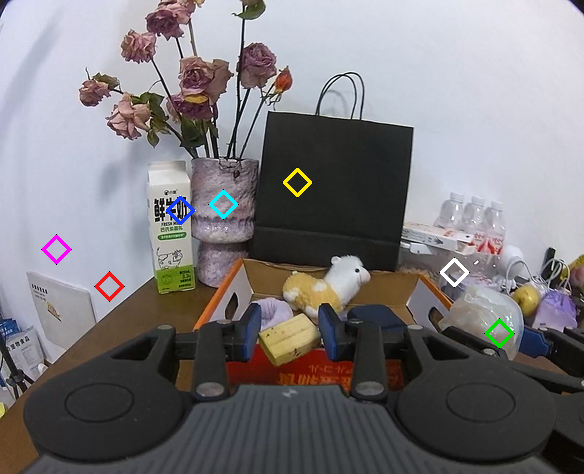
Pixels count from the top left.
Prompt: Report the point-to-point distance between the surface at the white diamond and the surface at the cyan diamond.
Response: 48.7 centimeters

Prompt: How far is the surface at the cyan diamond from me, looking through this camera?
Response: 44.8 centimeters

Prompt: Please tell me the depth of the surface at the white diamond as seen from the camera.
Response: 50.6 centimeters

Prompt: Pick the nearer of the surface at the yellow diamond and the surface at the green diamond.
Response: the surface at the green diamond

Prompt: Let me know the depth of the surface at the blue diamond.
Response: 43.7 centimeters

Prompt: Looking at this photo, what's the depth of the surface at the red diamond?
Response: 67.1 centimeters

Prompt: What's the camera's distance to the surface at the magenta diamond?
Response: 65.8 centimeters

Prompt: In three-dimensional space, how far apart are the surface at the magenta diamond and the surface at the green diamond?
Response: 105.2 centimeters

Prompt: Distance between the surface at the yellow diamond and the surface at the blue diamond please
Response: 20.8 centimeters

